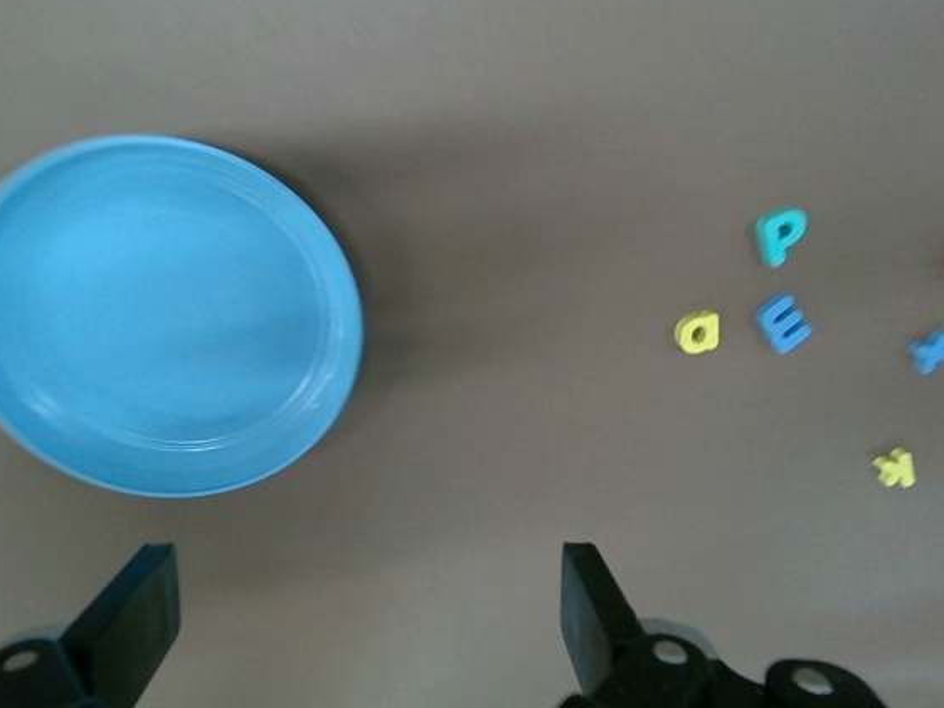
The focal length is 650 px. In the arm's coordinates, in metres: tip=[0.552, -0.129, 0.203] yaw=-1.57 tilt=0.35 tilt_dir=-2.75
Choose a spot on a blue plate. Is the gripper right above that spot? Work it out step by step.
Blue plate: pixel (155, 311)
Going straight down, the gripper lands at: (340, 290)
Error right in the image ≈ -0.097 m
Error up in the image ≈ -0.012 m
Image right, in the arm's axes = (cos(yaw), sin(yaw)) = (cos(-1.57), sin(-1.57)) = (0.001, -1.000)
Image up, in the arm's axes = (-sin(yaw), cos(yaw)) = (1.000, 0.001)
Move = error right × image right + error up × image up = -0.097 × (0.001, -1.000) + (-0.012) × (1.000, 0.001) = (-0.012, 0.097) m
New position = tip + move = (0.552, -0.129) + (-0.012, 0.097) = (0.540, -0.032) m
Length of the move = √((-0.012)² + 0.097²) = 0.098 m
Lined up (within 0.02 m)? 0.098 ≥ 0.02, so no
